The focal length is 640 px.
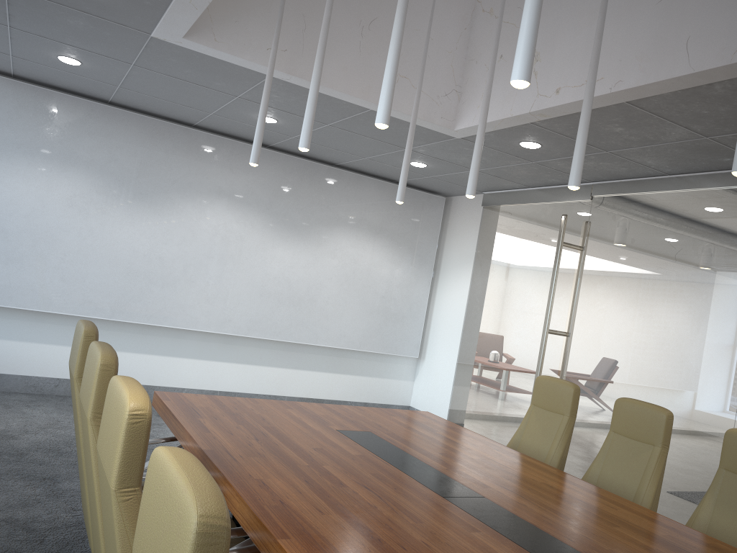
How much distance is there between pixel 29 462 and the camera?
5141mm

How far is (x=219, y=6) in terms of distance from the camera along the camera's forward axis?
501cm

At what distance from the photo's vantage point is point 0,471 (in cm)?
485

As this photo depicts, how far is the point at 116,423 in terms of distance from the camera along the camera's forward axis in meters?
1.88

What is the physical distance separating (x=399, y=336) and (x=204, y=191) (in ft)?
11.5

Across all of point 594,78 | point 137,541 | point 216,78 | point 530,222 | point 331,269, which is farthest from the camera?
point 331,269

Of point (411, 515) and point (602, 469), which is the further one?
point (602, 469)

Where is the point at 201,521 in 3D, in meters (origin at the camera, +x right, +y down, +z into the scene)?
(-0.29, 0.42, 1.10)

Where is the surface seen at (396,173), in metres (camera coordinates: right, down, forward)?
(0.39, -1.42, 8.77)

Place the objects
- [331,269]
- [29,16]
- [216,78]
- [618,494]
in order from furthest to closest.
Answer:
[331,269]
[216,78]
[29,16]
[618,494]

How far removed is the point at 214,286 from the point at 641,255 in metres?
5.04

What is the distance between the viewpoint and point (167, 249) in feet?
25.7

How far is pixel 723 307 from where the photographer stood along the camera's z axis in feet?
18.9

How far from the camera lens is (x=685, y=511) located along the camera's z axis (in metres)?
5.77

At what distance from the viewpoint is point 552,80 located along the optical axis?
198 inches

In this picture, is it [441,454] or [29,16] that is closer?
[441,454]

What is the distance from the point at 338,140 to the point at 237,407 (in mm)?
4003

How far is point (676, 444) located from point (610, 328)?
1.36 metres

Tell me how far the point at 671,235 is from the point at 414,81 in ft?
9.79

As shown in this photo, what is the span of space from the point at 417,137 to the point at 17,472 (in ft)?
15.4

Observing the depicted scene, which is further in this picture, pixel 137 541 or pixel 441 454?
pixel 441 454

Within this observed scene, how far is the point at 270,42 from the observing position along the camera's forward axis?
5217 mm

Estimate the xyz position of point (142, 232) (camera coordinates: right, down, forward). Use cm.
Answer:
(-272, -53, 768)
